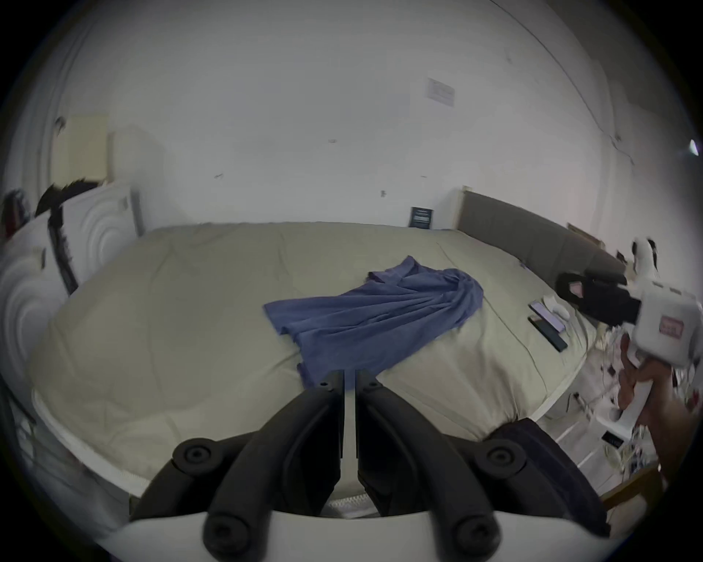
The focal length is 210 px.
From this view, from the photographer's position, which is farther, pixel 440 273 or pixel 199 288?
pixel 440 273

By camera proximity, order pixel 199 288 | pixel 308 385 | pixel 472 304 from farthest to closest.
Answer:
1. pixel 472 304
2. pixel 199 288
3. pixel 308 385

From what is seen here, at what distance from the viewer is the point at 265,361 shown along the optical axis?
0.300 m

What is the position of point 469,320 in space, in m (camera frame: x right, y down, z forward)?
(0.314, 0.104, 0.492)

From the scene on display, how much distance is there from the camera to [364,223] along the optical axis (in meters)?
1.284

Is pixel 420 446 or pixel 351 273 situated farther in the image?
pixel 351 273

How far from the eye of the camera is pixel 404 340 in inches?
15.19

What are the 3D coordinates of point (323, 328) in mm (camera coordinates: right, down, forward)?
(-52, 87, 375)

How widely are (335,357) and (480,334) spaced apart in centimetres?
37.4

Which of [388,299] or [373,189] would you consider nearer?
[388,299]

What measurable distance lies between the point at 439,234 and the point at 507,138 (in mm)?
1109

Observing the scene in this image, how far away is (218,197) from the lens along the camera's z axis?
1000 mm

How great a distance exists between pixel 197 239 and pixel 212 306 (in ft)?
1.379

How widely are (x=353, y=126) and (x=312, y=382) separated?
1.225 meters

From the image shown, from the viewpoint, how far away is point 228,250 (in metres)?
0.584

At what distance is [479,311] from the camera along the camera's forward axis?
0.536 meters

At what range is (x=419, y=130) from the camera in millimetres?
1017

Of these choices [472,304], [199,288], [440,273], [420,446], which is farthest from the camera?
[440,273]

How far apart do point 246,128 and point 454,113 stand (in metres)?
1.285

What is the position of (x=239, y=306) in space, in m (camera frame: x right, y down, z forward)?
(-0.235, 0.051, 0.393)

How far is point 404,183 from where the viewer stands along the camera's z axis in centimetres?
119.4

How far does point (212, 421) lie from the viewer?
0.194 m

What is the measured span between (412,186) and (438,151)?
1.024 feet
